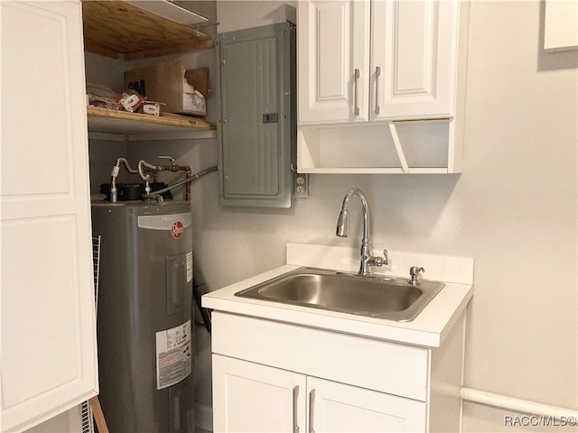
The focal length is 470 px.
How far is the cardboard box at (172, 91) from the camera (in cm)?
205.5
